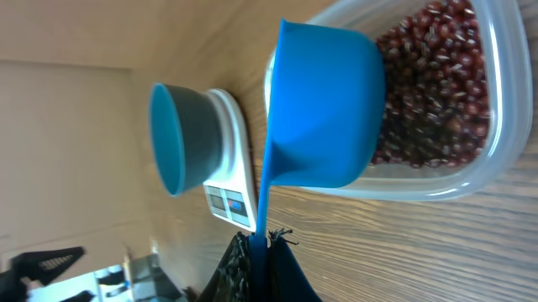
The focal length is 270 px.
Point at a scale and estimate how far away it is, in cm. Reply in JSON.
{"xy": [229, 187], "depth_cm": 42.9}
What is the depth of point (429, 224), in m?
0.204
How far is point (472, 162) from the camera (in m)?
0.138
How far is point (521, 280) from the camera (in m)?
0.164
